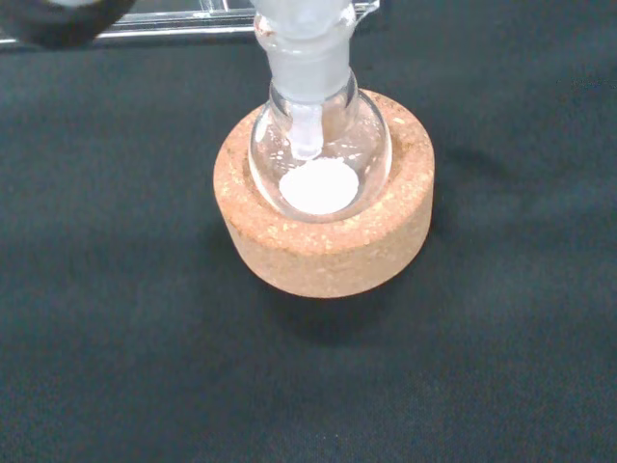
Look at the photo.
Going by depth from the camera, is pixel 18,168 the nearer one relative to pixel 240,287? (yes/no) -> no
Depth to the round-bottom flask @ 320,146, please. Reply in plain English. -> Approximately 18.6 cm.
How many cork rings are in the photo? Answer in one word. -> One
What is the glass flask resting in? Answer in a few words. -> A cork ring
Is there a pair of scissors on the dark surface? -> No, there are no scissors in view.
